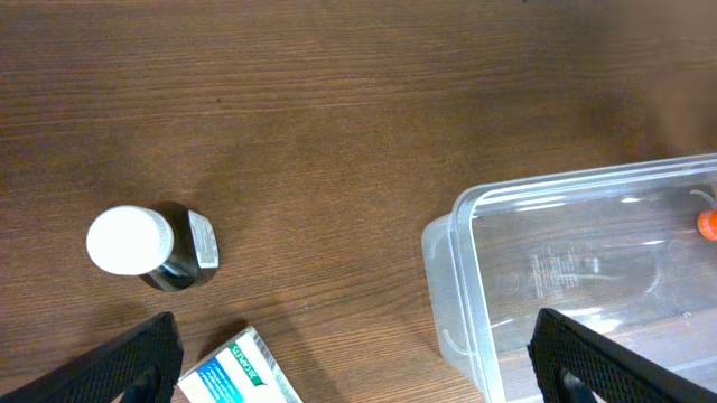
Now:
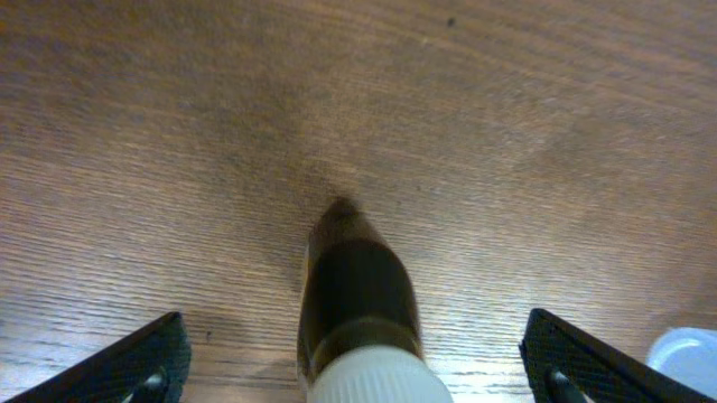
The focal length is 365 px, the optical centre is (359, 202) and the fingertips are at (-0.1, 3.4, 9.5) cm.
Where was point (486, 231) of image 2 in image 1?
[281, 201]
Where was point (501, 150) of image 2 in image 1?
[272, 154]
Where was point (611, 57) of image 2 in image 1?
[315, 89]
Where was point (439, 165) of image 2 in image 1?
[237, 173]
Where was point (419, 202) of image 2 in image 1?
[232, 196]
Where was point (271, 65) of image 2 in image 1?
[125, 150]
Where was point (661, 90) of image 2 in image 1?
[353, 96]
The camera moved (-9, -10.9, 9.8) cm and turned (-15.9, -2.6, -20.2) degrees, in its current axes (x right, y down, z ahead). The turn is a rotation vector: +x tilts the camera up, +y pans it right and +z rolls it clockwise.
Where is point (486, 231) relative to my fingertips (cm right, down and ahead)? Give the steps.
Same point in image 1: (281, 201)
Lens distortion: small
With the camera's turn undone = (281, 201) rotated by (15.9, 2.6, 20.2) degrees = (318, 74)
Shift in x = 318 - 486 = -168 px
Pixels from centre = 318 - 359 = -41 px
Depth = (focal length · move right - pixels from centre · move ahead) / shift = (365 · (-9) - (-41) · 9.8) / (-168) = (-3285 - (-401.8)) / (-168) = -2883.2 / (-168) = 17.2 cm
Right of the camera = (x - centre x) · depth / focal length = (486 - 359) · 17.2 / 365 = 6.0 cm
Down from the camera = (y - centre y) · depth / focal length = (231 - 202) · 17.2 / 365 = 1.4 cm
Offset = (right, down, depth) - fingertips = (6.0, 1.4, 17.2) - (-0.1, 3.4, 9.5) = (6.1, -2.0, 7.7) cm
Between the fingers? no
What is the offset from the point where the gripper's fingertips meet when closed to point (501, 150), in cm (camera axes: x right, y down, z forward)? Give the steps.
Same point in image 1: (272, 154)
Lens distortion: small
With the camera's turn undone = (272, 154) rotated by (15.9, 2.6, 20.2) degrees = (324, 20)
Shift in x = 324 - 501 = -177 px
Pixels from centre = 324 - 359 = -35 px
Depth = (focal length · move right - pixels from centre · move ahead) / shift = (365 · (-9) - (-35) · 9.8) / (-177) = (-3285 - (-343)) / (-177) = -2942 / (-177) = 16.6 cm
Right of the camera = (x - centre x) · depth / focal length = (501 - 359) · 16.6 / 365 = 6.5 cm
Down from the camera = (y - centre y) · depth / focal length = (150 - 202) · 16.6 / 365 = -2.4 cm
Offset = (right, down, depth) - fingertips = (6.5, -2.4, 16.6) - (-0.1, 3.4, 9.5) = (6.6, -5.8, 7.1) cm
Between the fingers? no
